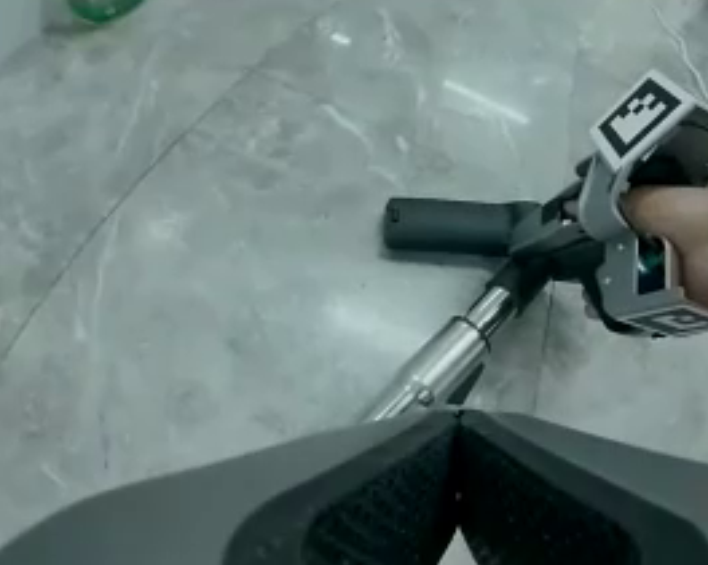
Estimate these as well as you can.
Camera-to-nozzle at <467, 231> range? A rough figure will do.
0.35 metres
If I drew a straight line from the surface at <706, 111> to the surface at <548, 368>, how long would it be? A rough figure will do.
0.25 metres
From this vantage point, how far off is the surface at <706, 111>? A rough figure will do.
0.17 metres
What distance is the surface at <610, 239> from the camera at? A rough figure will do.
0.22 metres
Distance of the surface at <548, 368> from the lens? A rough figure will do.
0.34 metres
